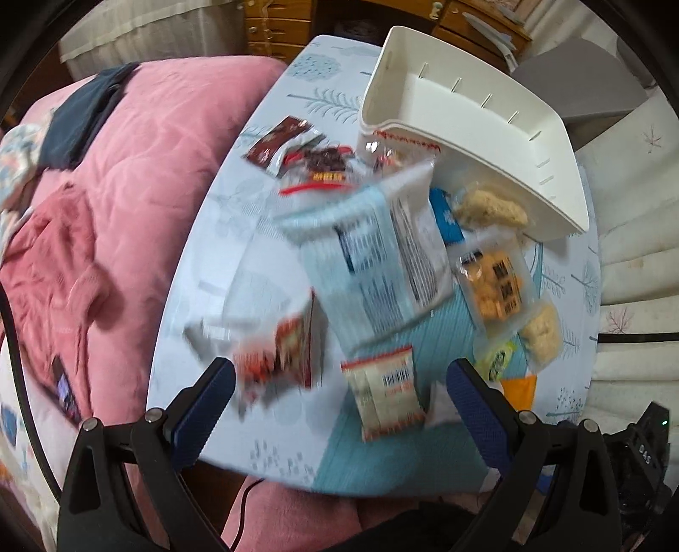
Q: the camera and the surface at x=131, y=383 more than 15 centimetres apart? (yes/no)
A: Yes
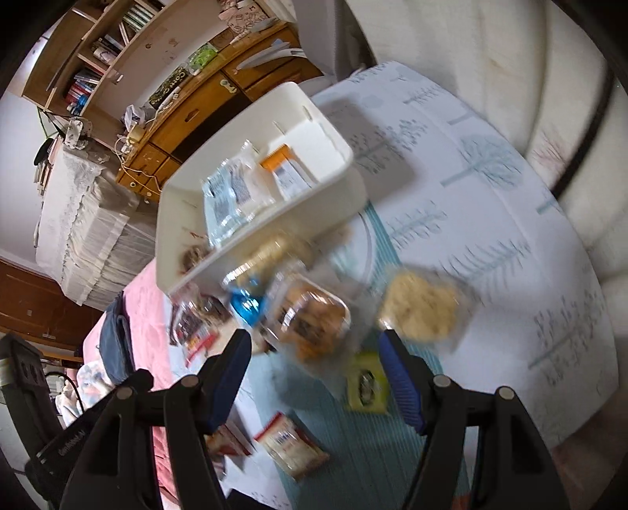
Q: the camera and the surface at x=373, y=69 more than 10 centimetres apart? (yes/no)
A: Yes
